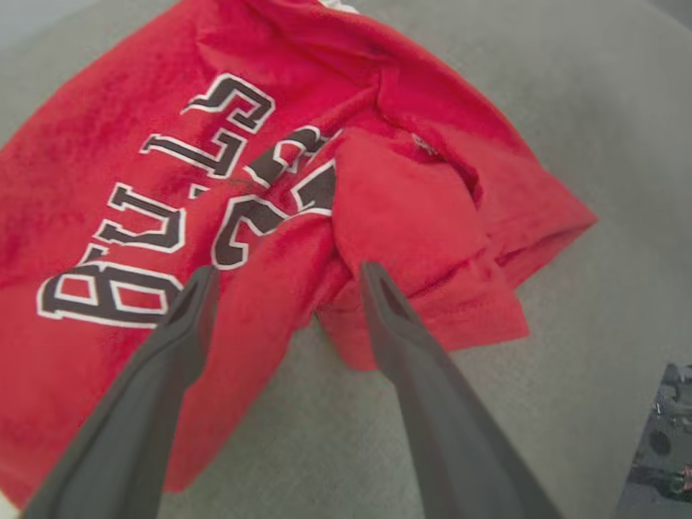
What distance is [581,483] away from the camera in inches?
6.63

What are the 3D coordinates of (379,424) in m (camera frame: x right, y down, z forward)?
(0.014, 0.071, 0.154)

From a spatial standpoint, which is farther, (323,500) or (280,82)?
(280,82)

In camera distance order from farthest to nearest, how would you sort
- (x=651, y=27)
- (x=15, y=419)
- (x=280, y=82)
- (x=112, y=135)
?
1. (x=651, y=27)
2. (x=280, y=82)
3. (x=112, y=135)
4. (x=15, y=419)

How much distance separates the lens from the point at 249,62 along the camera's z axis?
0.19m

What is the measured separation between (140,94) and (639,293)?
29.4 cm

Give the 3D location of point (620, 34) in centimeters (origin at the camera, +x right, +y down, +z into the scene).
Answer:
(24.0, -19.6, 31.2)

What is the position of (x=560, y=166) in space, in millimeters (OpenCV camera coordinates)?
(136, -59, 233)

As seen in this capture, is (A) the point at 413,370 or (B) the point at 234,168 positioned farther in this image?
(B) the point at 234,168

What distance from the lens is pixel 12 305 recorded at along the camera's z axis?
0.433 feet

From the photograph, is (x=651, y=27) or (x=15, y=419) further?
(x=651, y=27)

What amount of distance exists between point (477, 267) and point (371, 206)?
5.0cm

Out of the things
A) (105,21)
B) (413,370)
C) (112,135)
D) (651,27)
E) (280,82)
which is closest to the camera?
(413,370)

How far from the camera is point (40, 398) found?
121 mm

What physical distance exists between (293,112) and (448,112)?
8.8 centimetres

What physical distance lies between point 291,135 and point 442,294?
0.11 meters

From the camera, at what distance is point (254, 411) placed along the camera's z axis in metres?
0.14

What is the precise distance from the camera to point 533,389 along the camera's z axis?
7.00 inches

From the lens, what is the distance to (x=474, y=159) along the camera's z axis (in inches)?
7.68

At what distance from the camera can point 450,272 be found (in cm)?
15.0

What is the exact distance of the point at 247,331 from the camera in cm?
12.9

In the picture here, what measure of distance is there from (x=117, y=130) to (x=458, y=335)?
0.613ft

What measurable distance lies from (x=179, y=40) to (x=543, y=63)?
0.26m
